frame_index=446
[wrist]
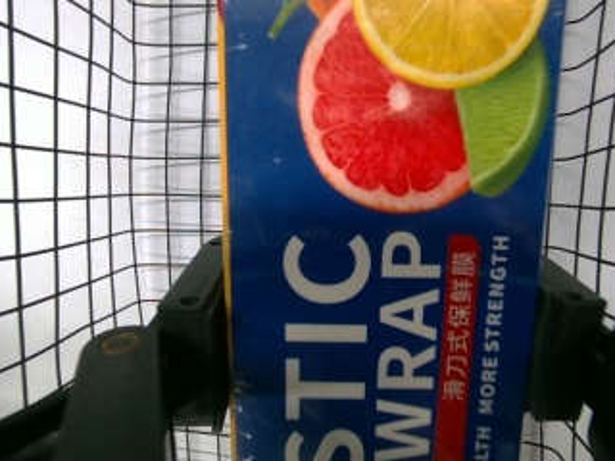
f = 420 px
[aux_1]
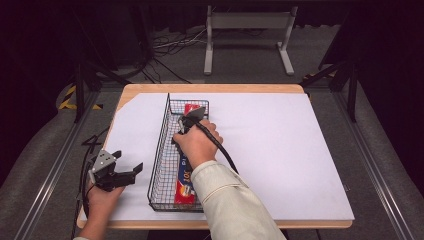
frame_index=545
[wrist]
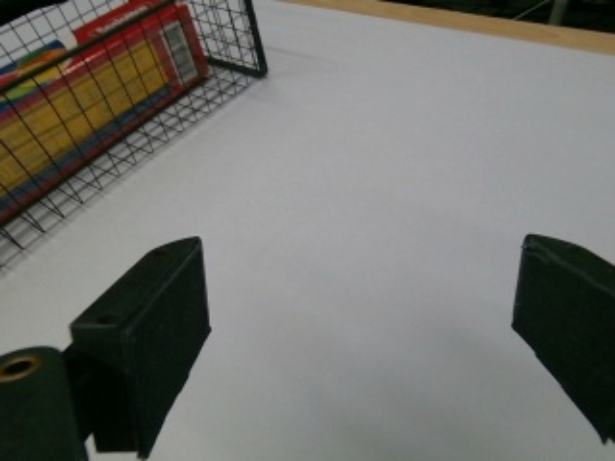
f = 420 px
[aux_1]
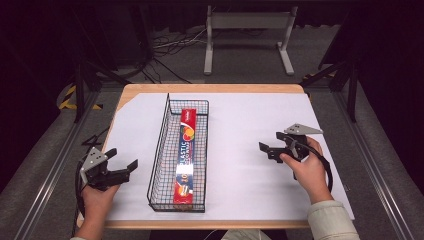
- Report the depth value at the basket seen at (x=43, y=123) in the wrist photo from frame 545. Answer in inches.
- Looks like 10.3 inches.
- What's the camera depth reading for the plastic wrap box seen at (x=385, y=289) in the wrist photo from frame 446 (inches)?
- It's 2.5 inches away.
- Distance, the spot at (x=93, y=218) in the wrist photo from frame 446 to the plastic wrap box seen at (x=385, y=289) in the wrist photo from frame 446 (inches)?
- Close to 5.7 inches.
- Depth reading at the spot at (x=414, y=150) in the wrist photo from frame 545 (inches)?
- Estimated at 10.2 inches.
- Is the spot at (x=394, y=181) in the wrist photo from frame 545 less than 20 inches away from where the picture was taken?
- Yep.
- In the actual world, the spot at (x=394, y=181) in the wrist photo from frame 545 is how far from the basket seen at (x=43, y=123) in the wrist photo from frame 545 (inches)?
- Best guess: 8.5 inches.
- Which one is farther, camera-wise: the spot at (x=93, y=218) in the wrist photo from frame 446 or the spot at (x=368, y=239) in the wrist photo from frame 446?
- That would be the spot at (x=93, y=218) in the wrist photo from frame 446.
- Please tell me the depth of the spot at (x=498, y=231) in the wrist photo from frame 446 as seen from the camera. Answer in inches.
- 2.4 inches, roughly.
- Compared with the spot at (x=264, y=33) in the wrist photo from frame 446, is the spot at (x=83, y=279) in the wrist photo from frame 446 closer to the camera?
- Nope.
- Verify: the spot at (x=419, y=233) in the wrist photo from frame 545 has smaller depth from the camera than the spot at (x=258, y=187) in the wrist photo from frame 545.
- Yep.
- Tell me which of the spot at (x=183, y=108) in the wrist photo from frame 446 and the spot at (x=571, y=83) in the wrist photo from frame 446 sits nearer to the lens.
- The closer one is the spot at (x=571, y=83) in the wrist photo from frame 446.
